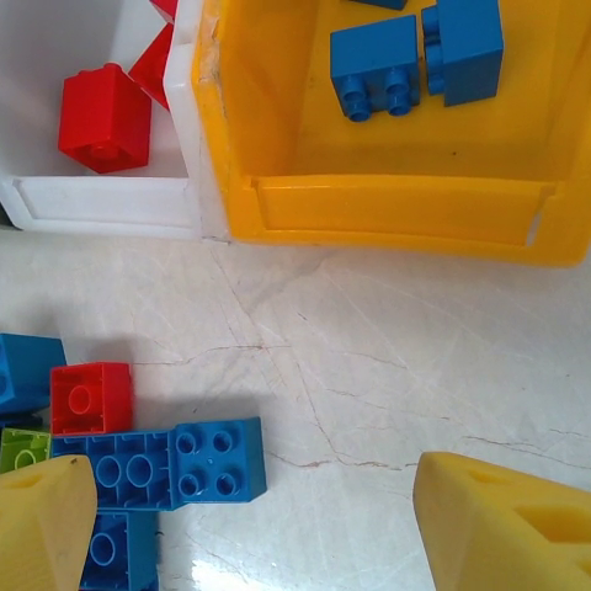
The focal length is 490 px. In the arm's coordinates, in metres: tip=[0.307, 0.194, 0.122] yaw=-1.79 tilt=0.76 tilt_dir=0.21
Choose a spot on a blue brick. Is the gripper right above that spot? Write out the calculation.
Blue brick: at (463, 30)
Where the gripper would land: (353, 439)
Gap right in the picture ≈ 0.054 m
Gap up in the picture ≈ 0.140 m
Picture right, in the arm's axes = (cos(yaw), sin(yaw)) = (cos(-1.79), sin(-1.79)) = (-0.217, -0.976)
Picture up, in the arm's axes = (-sin(yaw), cos(yaw)) = (0.976, -0.217)
Move = gap right × picture right + gap up × picture up = 0.054 × (-0.217, -0.976) + 0.140 × (0.976, -0.217) = (0.125, -0.083) m
Goal = tip + move = (0.307, 0.194) + (0.125, -0.083) = (0.432, 0.111) m
Distance to move = √(0.125² + (-0.083)²) = 0.150 m
Lined up (within 0.02 m)? 0.150 ≥ 0.02, so no
